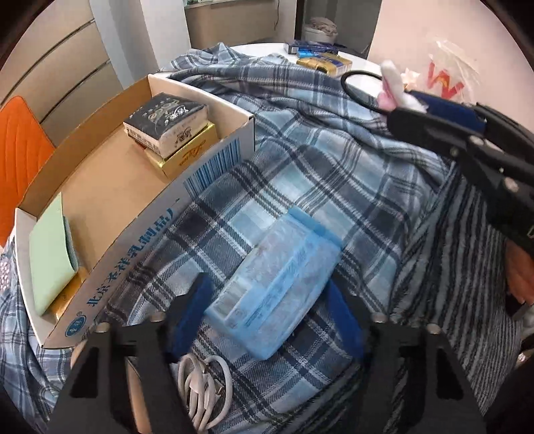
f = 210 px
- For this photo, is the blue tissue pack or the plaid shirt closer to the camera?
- The blue tissue pack.
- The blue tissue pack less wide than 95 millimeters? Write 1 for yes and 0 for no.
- 1
